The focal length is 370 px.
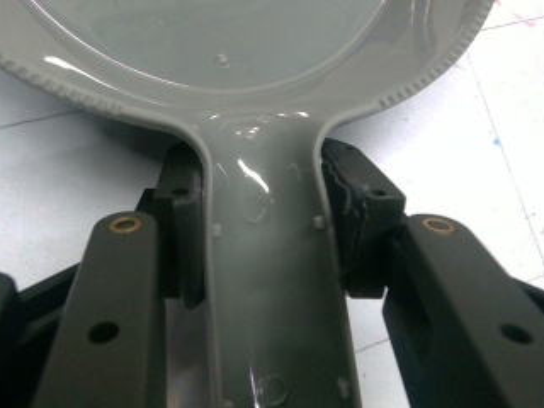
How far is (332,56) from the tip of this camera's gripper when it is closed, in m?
0.05

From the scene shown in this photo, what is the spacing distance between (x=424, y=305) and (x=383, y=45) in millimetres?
87

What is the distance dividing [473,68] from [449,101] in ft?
0.06

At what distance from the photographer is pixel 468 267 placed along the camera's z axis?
0.226ft

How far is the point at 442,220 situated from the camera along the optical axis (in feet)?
0.27

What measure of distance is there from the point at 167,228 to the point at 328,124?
0.05 meters

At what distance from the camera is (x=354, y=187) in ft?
0.28

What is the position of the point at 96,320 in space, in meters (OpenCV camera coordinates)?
(-0.026, 0.017, 0.052)

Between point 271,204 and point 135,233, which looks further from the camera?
point 271,204

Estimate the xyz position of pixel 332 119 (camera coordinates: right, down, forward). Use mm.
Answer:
(16, -22, 99)

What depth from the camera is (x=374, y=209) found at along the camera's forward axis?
81 mm

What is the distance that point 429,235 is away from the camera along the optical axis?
0.08 meters

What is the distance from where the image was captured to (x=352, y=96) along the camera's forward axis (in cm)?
10.6

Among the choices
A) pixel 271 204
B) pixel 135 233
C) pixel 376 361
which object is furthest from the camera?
pixel 376 361

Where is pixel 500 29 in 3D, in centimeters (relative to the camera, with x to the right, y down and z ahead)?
(8.8, -6.7, 15.1)

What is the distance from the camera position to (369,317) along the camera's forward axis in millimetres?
118

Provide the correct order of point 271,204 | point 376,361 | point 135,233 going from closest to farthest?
point 135,233, point 271,204, point 376,361

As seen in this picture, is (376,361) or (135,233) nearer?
(135,233)

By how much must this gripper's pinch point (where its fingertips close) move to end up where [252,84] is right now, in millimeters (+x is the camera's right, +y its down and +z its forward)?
(0, -31, 3)

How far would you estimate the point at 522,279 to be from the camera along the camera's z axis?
5.36 inches

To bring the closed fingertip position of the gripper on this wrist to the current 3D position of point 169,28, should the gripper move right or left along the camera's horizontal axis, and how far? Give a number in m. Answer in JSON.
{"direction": "left", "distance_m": 0.024}

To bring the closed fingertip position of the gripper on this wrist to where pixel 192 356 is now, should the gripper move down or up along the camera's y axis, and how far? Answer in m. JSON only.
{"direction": "down", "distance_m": 0.047}

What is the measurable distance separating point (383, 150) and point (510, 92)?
60 mm

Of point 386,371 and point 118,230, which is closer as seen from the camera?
point 118,230

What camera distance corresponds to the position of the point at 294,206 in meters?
0.09

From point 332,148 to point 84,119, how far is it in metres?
0.07

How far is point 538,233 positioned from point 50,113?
0.17 metres
